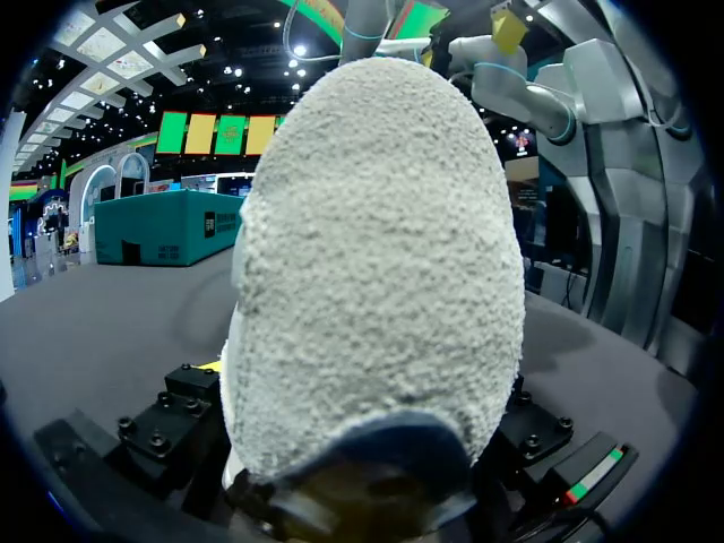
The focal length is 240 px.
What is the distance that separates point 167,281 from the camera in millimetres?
283

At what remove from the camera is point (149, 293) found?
228 mm

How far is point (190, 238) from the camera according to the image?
1.201 ft

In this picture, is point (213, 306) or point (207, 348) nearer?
point (207, 348)

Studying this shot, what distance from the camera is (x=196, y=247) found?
1.286 ft

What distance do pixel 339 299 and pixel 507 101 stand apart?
22.10 inches

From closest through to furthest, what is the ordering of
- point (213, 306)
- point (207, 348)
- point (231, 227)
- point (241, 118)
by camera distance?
point (207, 348) < point (213, 306) < point (231, 227) < point (241, 118)

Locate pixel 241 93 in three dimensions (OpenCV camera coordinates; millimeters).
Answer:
(-2567, -4085, 3995)

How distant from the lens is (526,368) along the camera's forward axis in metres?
0.14

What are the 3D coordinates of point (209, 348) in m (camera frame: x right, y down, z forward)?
(-0.107, 0.060, 0.150)

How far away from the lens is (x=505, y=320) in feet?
0.15

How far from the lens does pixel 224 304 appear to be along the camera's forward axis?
232 millimetres

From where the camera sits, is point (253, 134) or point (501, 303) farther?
point (253, 134)

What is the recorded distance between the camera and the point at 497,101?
338 millimetres

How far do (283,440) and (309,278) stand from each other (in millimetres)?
37

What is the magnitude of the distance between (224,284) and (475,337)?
1.063 ft

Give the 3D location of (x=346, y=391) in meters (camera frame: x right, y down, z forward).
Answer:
(-0.001, 0.024, 0.043)

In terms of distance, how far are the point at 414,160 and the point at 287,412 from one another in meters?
0.06

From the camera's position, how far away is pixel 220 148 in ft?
13.86

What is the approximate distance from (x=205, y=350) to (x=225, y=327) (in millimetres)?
40

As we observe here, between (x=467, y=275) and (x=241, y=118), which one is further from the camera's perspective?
(x=241, y=118)

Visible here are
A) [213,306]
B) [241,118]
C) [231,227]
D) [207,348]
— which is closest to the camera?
[207,348]
